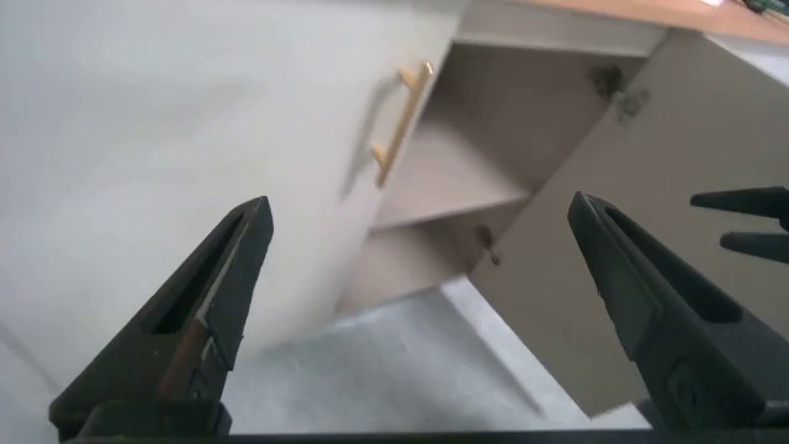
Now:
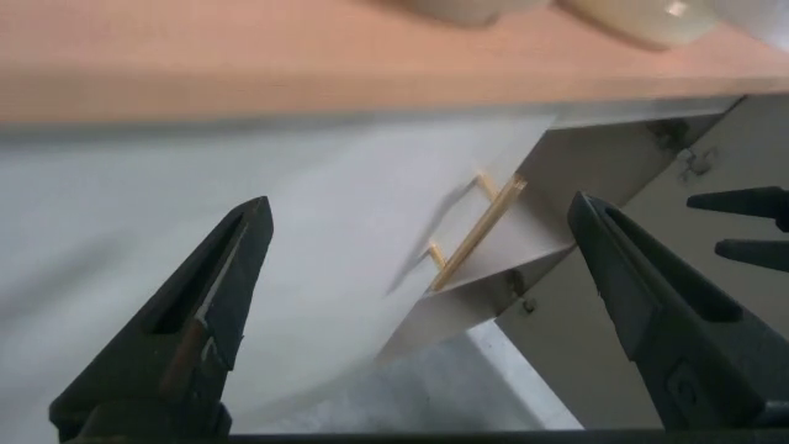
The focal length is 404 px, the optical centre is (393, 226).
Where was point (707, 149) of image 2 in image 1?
[640, 92]
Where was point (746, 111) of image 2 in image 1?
[666, 51]
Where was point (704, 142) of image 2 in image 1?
[637, 86]
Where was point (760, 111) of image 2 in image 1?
[677, 49]
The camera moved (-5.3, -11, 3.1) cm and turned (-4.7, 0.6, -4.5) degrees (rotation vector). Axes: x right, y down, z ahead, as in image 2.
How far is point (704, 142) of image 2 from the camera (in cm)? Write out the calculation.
In image 1: (637, 86)
Lens distortion: small
Without the rotation = (637, 86) rotated by (4.7, -0.6, 4.5) degrees = (650, 69)
Disparity in y = 69 - 142 = -73 px
Pixels from centre = 69 - 226 = -157 px
Depth = (focal length · move down - pixels from centre · move ahead) / disparity = (404 · (-11) - (-157) · 3.1) / (-73) = (-4444 - (-486.7)) / (-73) = -3957.3 / (-73) = 54.2 cm
